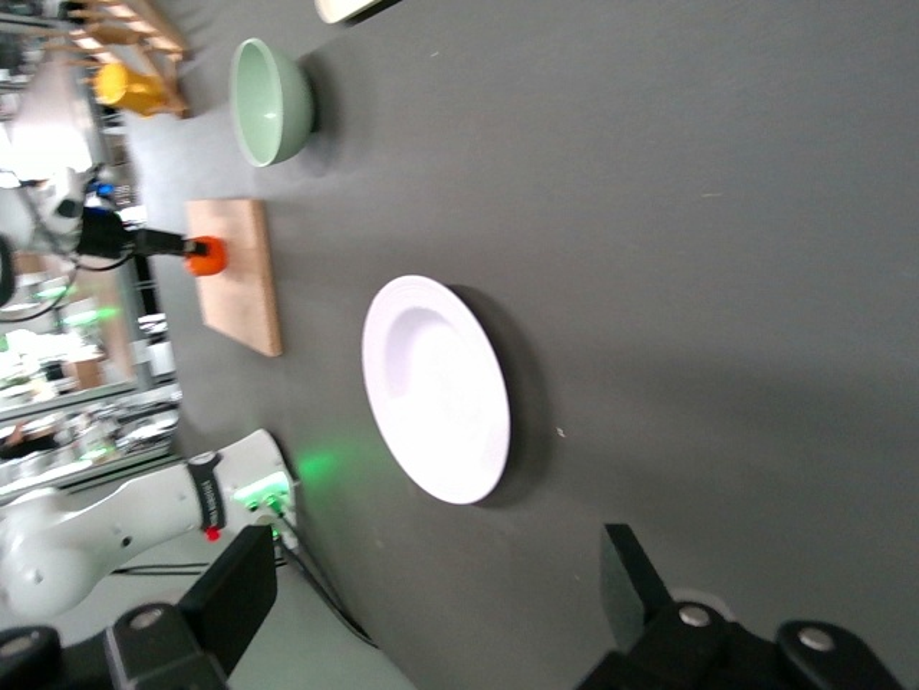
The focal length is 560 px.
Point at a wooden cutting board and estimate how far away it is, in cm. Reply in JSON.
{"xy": [237, 295], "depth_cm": 93.6}
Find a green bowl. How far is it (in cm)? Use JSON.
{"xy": [263, 86], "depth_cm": 66.5}
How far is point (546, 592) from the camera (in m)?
0.50
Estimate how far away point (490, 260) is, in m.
0.47
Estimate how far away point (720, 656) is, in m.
0.10
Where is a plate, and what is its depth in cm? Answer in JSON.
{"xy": [432, 373], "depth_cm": 54.9}
